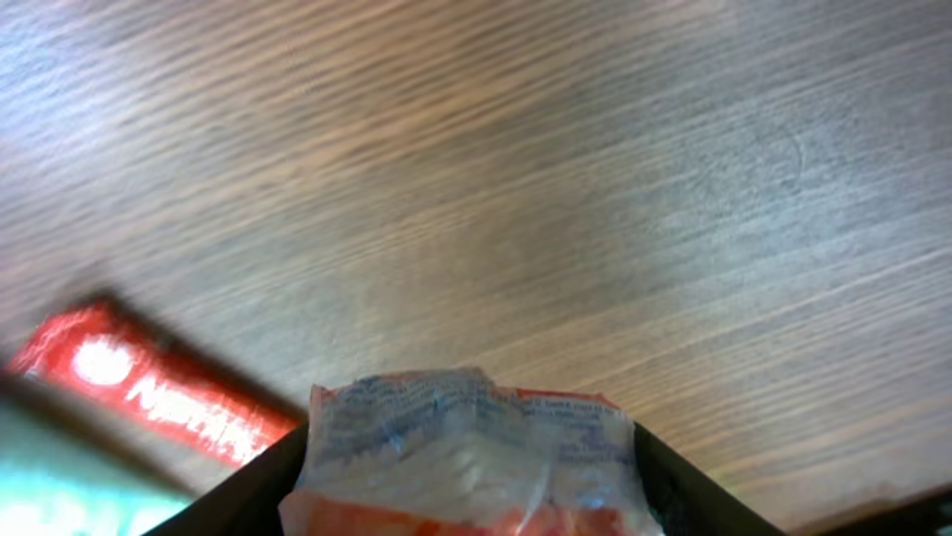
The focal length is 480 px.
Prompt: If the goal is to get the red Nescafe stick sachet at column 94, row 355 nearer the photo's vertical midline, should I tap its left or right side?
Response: left

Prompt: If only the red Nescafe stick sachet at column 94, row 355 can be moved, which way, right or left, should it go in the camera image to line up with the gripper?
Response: right

